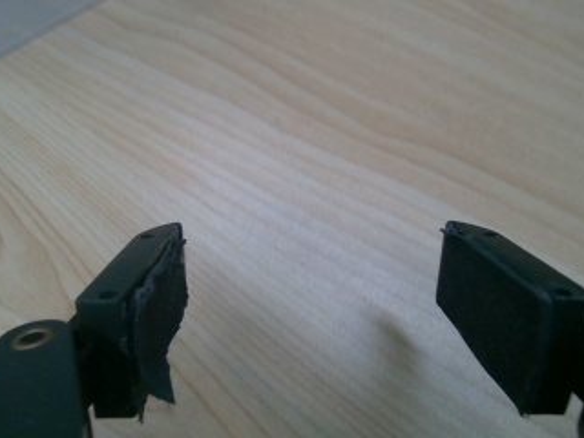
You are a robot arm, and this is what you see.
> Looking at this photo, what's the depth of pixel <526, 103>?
17.5 cm
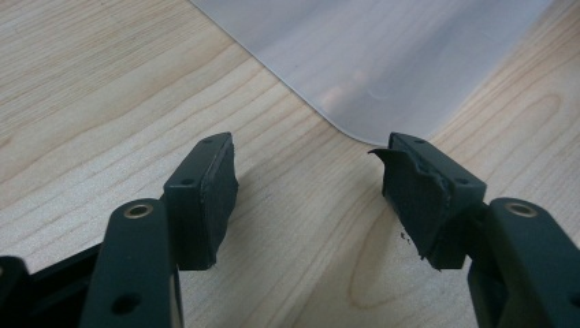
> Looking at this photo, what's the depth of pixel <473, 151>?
11.8 cm
